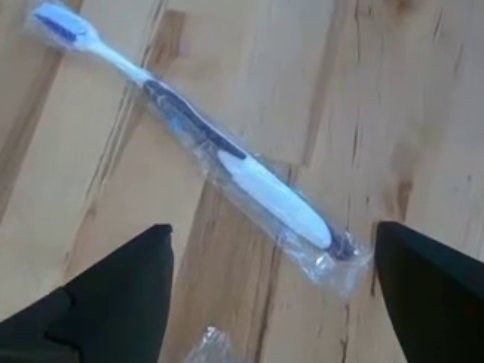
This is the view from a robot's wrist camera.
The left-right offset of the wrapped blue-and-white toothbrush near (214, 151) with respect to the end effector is 21 mm left.
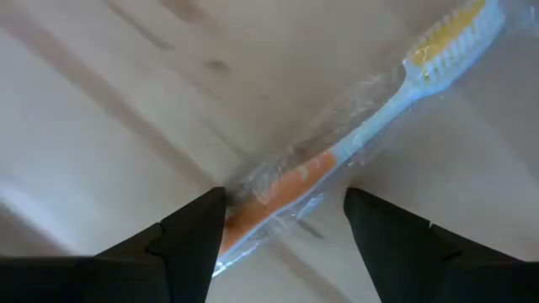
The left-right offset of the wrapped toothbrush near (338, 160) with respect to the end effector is 15 mm right.
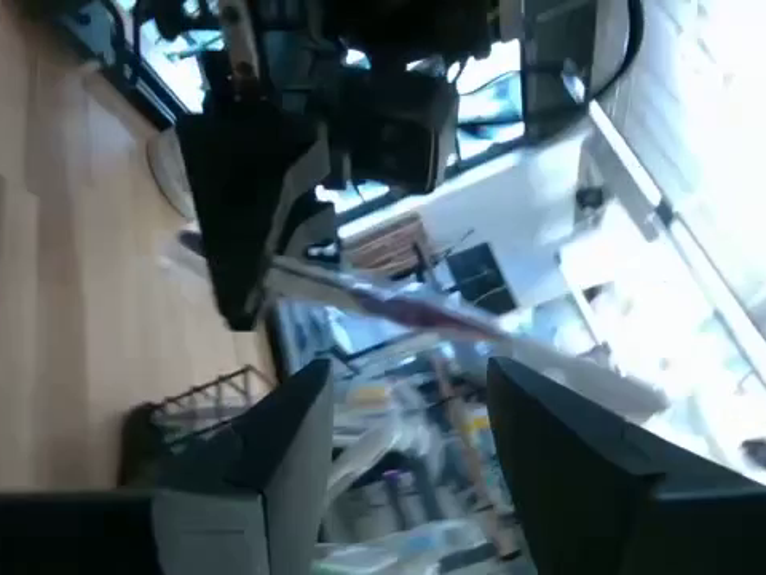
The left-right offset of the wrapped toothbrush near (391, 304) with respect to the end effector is 3 mm left.
